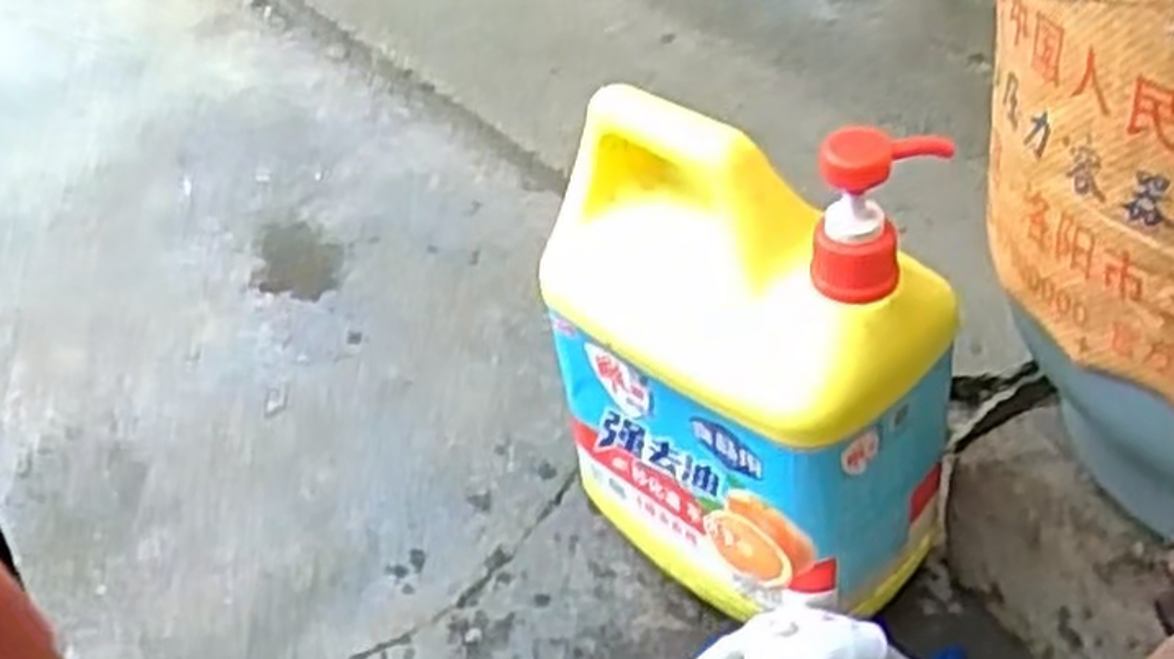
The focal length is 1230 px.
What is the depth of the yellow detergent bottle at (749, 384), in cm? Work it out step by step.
Endpoints: (738, 129), (738, 621)
Physical size ≈ 24.9 cm
Size in pixels = 621 - 129 = 492 px
Distance = focal length * physical size / size in pixels = 1230 * 24.9 / 492 = 62.2 cm
